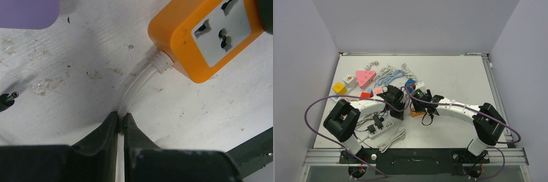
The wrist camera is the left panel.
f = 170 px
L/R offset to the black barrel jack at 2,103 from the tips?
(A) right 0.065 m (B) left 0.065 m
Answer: B
